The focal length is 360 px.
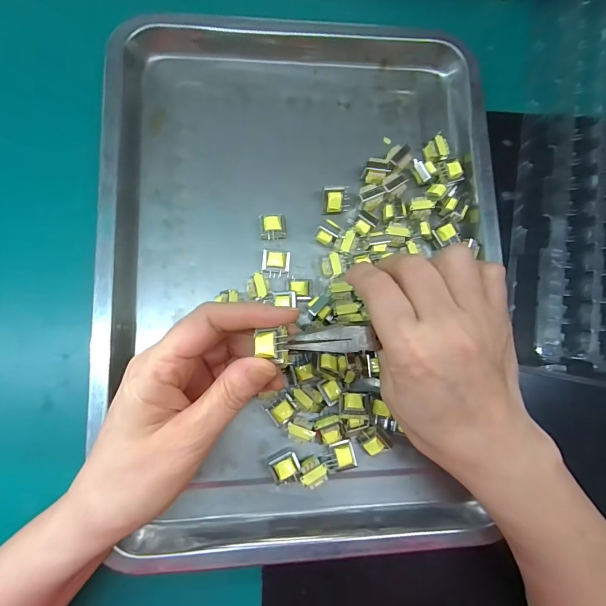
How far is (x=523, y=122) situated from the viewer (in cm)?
31.2

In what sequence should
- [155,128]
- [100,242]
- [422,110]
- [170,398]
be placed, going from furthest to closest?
[422,110], [155,128], [100,242], [170,398]

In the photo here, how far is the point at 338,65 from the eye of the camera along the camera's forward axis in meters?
0.30

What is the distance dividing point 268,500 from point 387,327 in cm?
15.7

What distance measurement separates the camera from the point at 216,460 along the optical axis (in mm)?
250

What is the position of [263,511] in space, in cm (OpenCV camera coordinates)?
(-2.7, 14.4, 24.9)

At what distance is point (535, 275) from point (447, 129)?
14.1cm

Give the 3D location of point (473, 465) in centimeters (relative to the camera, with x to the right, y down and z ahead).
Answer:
(8.9, 8.5, 18.8)

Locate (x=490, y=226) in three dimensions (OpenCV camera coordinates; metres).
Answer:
(0.144, -0.059, 0.277)

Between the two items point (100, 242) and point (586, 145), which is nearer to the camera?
point (100, 242)

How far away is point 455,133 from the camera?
0.30m

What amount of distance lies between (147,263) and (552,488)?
0.929 feet

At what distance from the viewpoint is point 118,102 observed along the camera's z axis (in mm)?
261

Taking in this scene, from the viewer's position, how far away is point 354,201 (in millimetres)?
287

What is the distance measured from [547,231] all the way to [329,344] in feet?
0.69

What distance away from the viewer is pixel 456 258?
182 millimetres

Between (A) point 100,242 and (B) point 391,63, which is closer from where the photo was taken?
(A) point 100,242

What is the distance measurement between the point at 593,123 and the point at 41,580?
0.47 meters

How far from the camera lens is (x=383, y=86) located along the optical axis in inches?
12.06

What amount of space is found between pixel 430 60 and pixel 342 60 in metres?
0.07

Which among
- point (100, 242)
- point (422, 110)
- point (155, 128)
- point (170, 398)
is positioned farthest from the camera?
point (422, 110)

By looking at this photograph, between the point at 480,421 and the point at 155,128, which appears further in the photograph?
the point at 155,128

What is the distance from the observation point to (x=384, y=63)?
30.2cm
